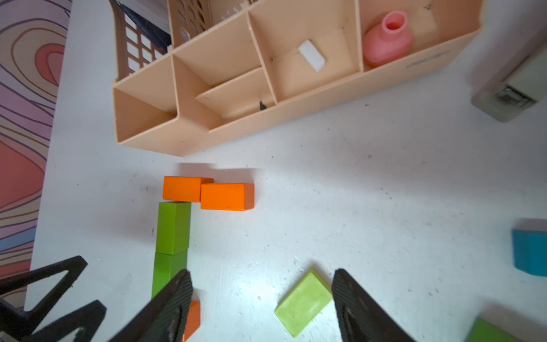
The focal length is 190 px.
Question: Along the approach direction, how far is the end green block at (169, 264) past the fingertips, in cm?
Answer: 10.3 centimetres

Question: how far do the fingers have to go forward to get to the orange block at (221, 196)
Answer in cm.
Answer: 12.5 centimetres

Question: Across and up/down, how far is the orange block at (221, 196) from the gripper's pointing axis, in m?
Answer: left 0.054 metres, down 0.038 metres

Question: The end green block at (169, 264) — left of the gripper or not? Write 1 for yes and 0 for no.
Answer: 1

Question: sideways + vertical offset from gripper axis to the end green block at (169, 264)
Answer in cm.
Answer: left 12.2 centimetres, down 11.8 centimetres

